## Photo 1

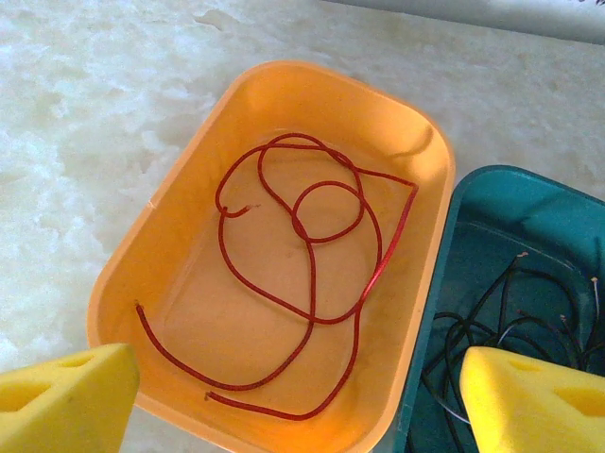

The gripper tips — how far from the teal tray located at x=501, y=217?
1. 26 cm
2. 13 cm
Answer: 1
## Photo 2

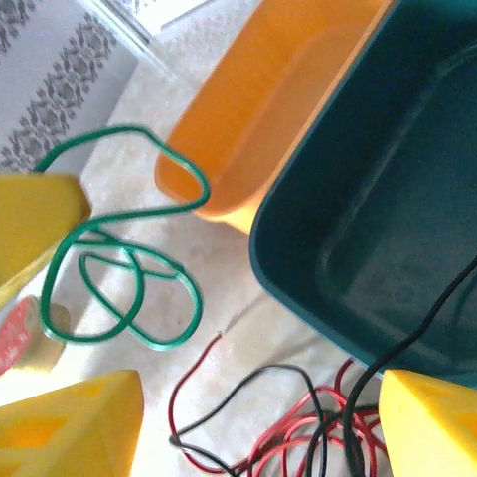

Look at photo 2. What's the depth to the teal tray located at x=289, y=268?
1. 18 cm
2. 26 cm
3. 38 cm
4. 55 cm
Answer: 2
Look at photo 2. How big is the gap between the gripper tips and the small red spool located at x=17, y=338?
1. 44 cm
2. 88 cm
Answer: 1
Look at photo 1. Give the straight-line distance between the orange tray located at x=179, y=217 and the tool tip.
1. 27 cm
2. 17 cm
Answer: 2
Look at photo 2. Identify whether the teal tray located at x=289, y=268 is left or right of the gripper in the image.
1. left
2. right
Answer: 2
